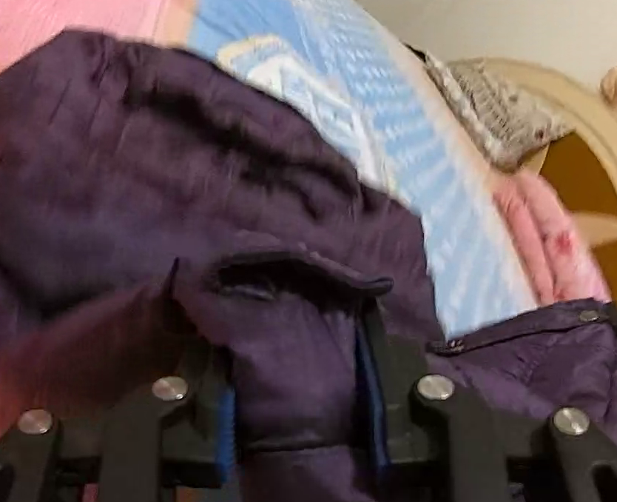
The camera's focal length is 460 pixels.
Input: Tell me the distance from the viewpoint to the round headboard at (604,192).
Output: Around 1336 millimetres
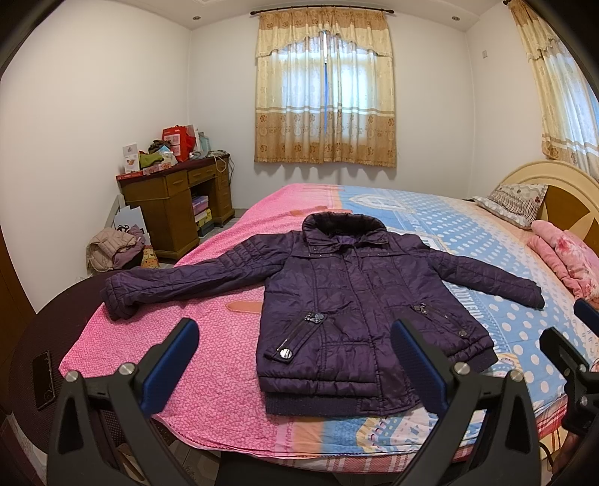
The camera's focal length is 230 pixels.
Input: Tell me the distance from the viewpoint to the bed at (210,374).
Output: Around 306 millimetres
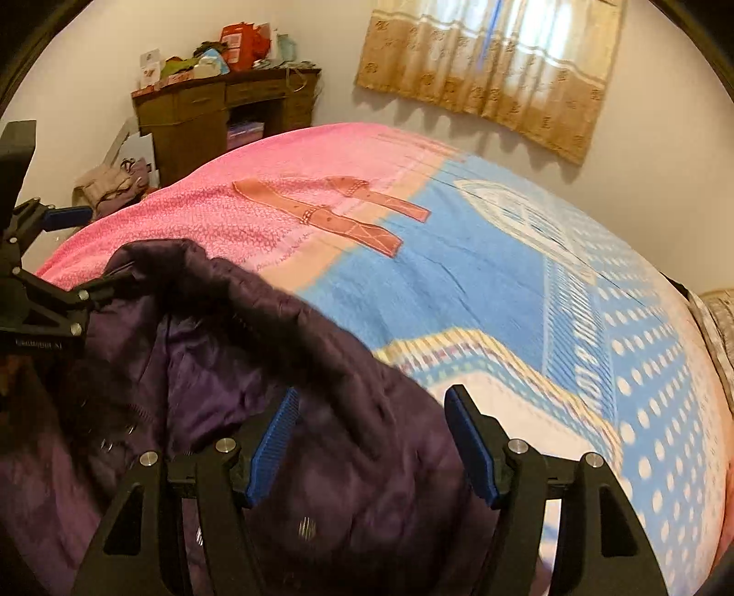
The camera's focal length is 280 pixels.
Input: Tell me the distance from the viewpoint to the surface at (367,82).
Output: Around 1282 millimetres
